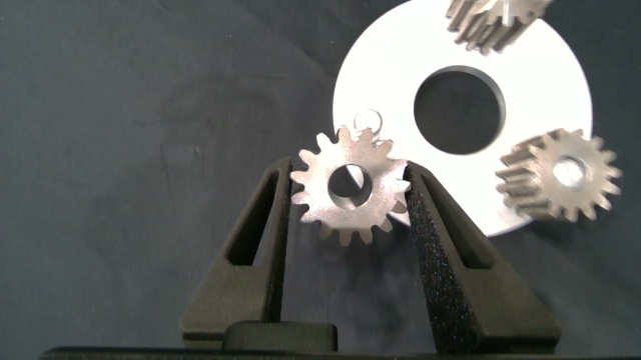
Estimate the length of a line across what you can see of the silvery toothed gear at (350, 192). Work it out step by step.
Physical span ≈ 3.6 cm
Opposite edges: (347, 129), (352, 235)
Span in the image = √((352 - 347)² + (235 - 129)²) = 106 px
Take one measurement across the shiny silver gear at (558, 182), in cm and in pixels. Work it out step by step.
Physical span ≈ 4.0 cm
Opposite edges: (556, 218), (561, 129)
Span in the image = √((561 - 556)² + (218 - 129)²) = 89 px
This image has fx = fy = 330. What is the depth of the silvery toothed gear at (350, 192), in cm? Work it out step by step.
Depth = focal length × physical span / span in the image = 330 × 3.6 / 106 = 11.2 cm
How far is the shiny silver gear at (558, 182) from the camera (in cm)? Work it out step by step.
Depth = focal length × physical span / span in the image = 330 × 4.0 / 89 = 14.8 cm
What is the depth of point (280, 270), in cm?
8.5
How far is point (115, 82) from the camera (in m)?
0.195
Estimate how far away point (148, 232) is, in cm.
18.5
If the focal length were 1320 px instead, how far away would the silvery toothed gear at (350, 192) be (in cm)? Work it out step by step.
Depth = focal length × physical span / span in the image = 1320 × 3.6 / 106 = 44.8 cm
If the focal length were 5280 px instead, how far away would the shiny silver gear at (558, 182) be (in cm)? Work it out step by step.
Depth = focal length × physical span / span in the image = 5280 × 4.0 / 89 = 237.3 cm
